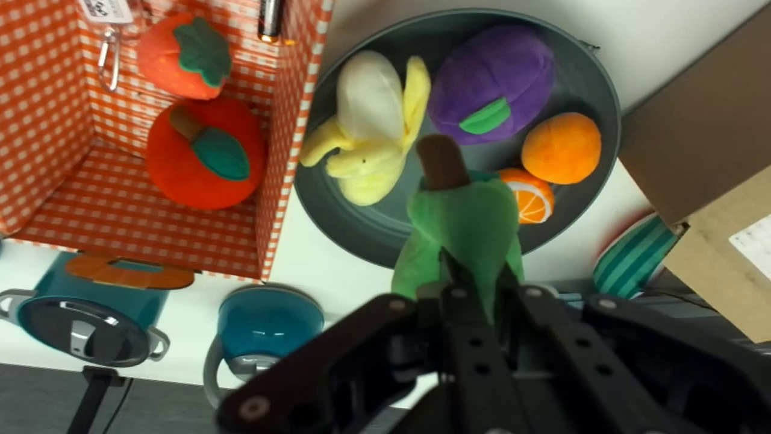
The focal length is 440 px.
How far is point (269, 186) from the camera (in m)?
0.30
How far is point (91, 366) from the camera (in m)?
0.62
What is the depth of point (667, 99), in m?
0.33
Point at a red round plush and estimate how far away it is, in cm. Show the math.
Location: (188, 182)
Edges: (201, 101), (210, 208)
Apparent size = √((210 − 201)² + (208 − 101)²) = 107 px
Real size ≈ 7.1 cm
Depth = focal length × real size / apparent size = 440 × 7.1 / 107 = 29.2 cm
